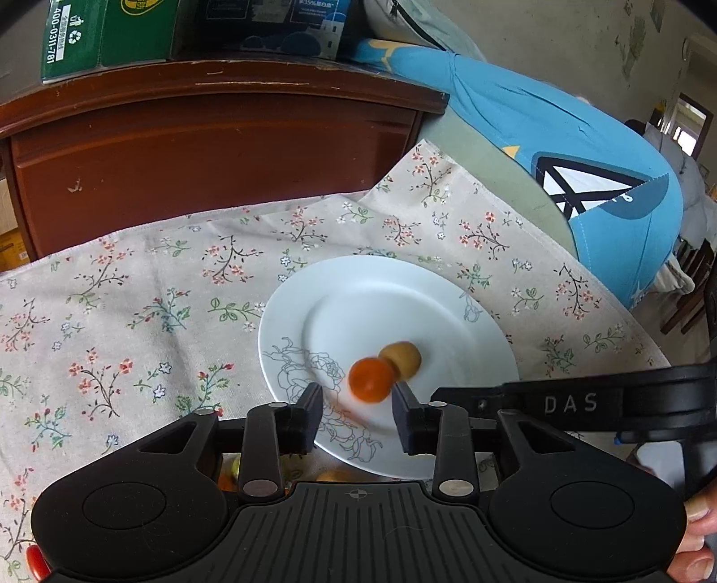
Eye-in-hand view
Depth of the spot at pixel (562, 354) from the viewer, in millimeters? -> Roughly 292 mm.
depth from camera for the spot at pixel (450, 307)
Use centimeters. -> Approximately 29.3 cm.
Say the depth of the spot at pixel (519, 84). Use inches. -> Roughly 10.2 in from the viewpoint.
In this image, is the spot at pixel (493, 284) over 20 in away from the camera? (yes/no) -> no
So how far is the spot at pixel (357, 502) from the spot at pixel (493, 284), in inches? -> It comes to 12.8 in.
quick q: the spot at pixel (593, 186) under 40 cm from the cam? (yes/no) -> yes
